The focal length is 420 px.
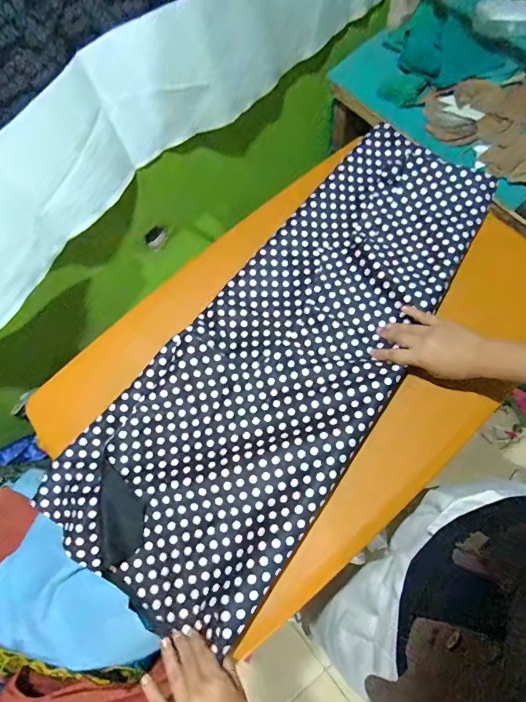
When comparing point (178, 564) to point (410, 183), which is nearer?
point (178, 564)

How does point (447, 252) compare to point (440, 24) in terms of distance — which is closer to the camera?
point (447, 252)

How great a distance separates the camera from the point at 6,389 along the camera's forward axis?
1.12m

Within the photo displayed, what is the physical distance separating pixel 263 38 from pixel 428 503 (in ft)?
2.92

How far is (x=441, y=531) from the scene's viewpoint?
1.391ft

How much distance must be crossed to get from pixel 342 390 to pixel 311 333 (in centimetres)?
10.2

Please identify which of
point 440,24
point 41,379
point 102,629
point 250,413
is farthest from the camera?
point 41,379

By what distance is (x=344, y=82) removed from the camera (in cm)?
93.9

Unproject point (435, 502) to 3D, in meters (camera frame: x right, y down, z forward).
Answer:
(0.235, 0.207, 0.545)

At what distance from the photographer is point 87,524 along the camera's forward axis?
53.7 centimetres

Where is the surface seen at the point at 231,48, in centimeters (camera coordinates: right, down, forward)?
(-5.5, -54.5, 82.0)

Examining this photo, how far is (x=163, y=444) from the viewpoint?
577 mm

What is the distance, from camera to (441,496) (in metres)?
0.55

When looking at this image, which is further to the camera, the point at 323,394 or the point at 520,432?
the point at 520,432

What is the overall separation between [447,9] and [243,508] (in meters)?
1.10

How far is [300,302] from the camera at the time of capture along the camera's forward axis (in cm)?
64.3

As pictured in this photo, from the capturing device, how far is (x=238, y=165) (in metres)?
1.08

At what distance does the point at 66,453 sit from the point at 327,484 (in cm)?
35.9

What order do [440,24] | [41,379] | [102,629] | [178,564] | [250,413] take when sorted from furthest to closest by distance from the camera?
[41,379] → [440,24] → [102,629] → [250,413] → [178,564]

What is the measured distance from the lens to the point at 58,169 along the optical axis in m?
0.80

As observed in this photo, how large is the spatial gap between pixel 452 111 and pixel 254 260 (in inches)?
21.44

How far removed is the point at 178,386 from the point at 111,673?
0.51m

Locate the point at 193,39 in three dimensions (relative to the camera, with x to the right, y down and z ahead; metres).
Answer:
(-0.114, -0.515, 0.757)
